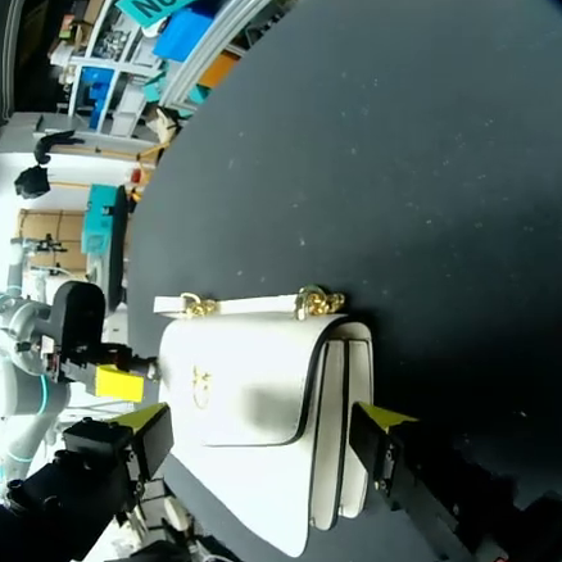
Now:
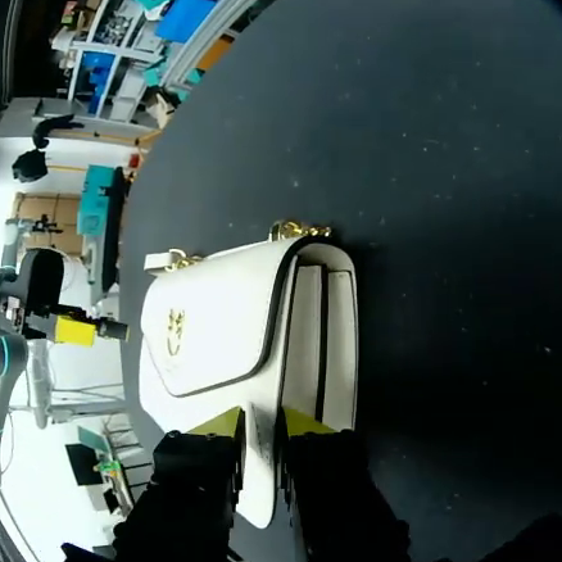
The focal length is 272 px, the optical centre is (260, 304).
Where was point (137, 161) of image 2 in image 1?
[139, 176]
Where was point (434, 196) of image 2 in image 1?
[438, 271]
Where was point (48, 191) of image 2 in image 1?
[51, 208]
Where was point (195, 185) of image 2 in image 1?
[202, 224]
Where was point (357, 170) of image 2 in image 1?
[365, 235]
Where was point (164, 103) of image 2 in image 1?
[165, 118]
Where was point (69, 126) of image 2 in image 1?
[71, 142]
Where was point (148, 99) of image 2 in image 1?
[148, 113]
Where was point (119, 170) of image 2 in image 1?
[122, 188]
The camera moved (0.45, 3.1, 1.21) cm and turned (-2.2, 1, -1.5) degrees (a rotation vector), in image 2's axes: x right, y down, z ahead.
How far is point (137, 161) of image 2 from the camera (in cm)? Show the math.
Match in image 1: (139, 176)
Lens distortion: too large to triangulate
Estimated depth ≈ 293.2 cm
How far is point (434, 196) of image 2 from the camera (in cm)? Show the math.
Match in image 1: (438, 271)
Lens distortion: too large to triangulate
Estimated depth ≈ 9.8 cm
